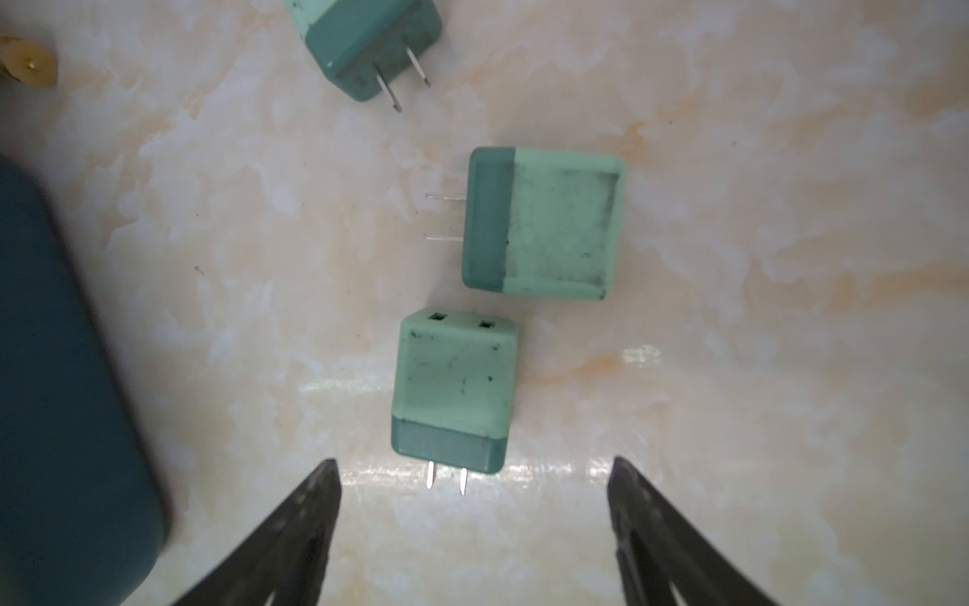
Prompt: How should the jaws travel relative to themselves to get to the mint green plug at pixel column 459, row 350?
A: 1 cm to the left, 2 cm up, 3 cm forward
B: 1 cm to the left, 2 cm down, 3 cm forward
Response: A: 1 cm to the left, 2 cm up, 3 cm forward

